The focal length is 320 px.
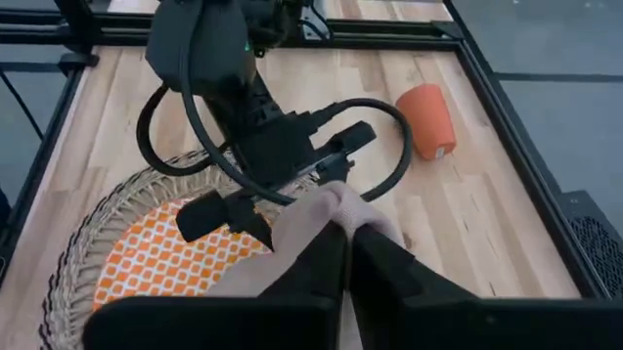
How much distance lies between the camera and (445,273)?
0.425 meters

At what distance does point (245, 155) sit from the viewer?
0.818 feet

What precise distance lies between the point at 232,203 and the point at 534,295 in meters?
0.424

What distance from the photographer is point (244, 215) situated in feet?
0.851

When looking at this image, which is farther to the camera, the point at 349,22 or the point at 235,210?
the point at 349,22

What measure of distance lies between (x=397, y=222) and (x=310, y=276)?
41.5 cm

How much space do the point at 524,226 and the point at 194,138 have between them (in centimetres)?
52.8

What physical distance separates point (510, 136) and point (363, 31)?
1.177 ft

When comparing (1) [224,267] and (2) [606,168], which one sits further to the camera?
(2) [606,168]

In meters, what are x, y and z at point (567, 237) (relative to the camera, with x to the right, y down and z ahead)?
(0.374, 0.091, 0.456)

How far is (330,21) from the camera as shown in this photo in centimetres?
66.5

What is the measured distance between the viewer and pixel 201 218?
25.1cm

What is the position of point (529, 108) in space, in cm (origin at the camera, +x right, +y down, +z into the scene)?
(129.9, -39.9, 186.7)

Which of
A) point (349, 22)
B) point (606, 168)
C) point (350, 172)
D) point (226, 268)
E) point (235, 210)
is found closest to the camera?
point (235, 210)

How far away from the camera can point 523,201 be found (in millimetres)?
500

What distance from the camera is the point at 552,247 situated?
46.2 centimetres

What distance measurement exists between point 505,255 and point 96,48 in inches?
30.44

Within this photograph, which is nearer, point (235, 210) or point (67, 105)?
point (235, 210)

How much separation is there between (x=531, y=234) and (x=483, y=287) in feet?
0.423

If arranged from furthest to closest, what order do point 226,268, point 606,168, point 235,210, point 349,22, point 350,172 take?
1. point 606,168
2. point 349,22
3. point 350,172
4. point 226,268
5. point 235,210

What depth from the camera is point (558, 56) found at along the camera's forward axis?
85.25 inches

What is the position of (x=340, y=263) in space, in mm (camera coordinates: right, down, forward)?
(7, 20, 72)

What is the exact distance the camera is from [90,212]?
418mm
